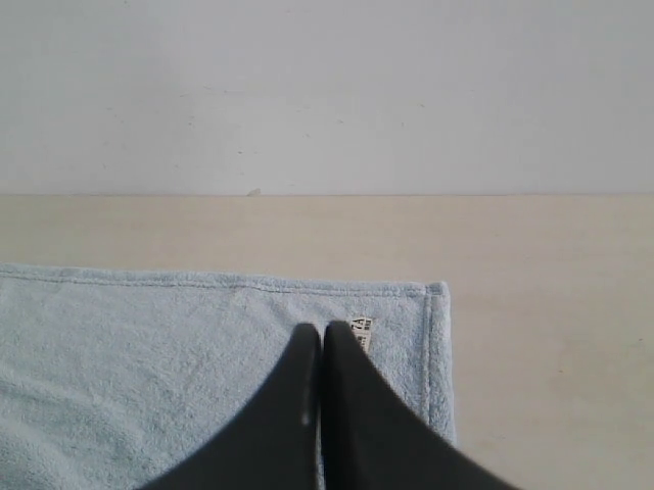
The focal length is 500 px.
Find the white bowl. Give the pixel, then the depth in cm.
I can't answer that: there isn't a white bowl in the photo.

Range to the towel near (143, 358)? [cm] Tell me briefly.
42.5 centimeters, roughly.

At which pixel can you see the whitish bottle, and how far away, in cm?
I can't see the whitish bottle here.

